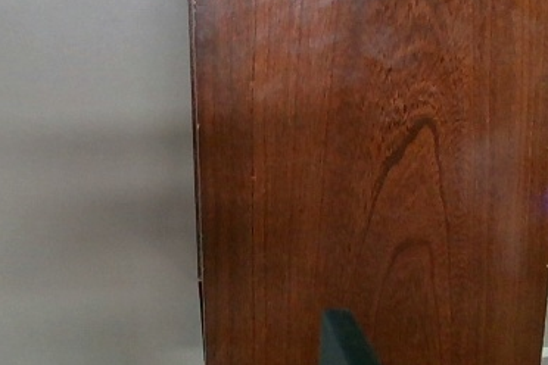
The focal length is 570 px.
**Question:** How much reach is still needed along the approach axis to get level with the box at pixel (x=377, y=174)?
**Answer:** 23 cm ahead.

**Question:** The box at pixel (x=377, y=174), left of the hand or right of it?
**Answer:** From what I can see, right.

